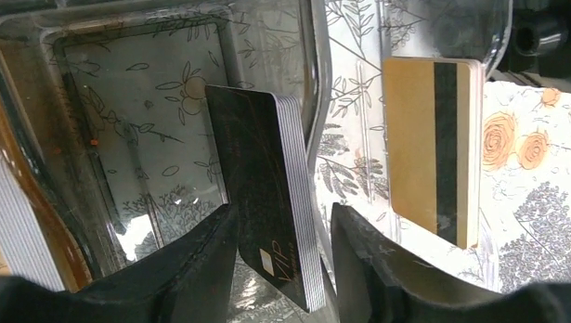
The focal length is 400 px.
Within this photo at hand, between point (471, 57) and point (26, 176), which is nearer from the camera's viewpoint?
point (26, 176)

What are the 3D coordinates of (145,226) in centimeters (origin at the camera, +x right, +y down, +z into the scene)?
(-6.1, 2.8, 17.5)

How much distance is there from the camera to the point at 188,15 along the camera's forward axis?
0.527 feet

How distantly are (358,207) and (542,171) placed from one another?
0.515 feet

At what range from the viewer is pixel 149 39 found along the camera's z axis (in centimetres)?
15.7

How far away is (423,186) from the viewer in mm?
196

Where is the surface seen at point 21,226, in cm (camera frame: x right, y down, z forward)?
(-6.7, 1.7, 10.2)

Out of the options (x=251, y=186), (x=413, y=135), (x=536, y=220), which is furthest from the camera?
(x=536, y=220)

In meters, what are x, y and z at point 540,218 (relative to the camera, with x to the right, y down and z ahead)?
(0.193, 0.043, 0.295)

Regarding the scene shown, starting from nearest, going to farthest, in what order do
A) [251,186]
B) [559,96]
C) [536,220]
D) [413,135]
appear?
[251,186] → [413,135] → [559,96] → [536,220]

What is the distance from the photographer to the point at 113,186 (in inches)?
6.53

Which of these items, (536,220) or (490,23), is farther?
(536,220)

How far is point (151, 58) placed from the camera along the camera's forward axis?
0.16 metres

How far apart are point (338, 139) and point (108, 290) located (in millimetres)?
152

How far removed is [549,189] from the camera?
29.1 cm

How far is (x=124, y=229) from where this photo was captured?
172 millimetres

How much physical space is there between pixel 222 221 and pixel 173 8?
90 millimetres

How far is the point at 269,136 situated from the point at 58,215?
0.06 meters

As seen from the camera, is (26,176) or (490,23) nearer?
(26,176)

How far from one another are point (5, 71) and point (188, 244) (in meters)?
0.06

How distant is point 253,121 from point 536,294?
10.4 centimetres

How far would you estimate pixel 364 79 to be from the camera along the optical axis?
0.663 ft

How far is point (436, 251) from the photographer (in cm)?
25.8
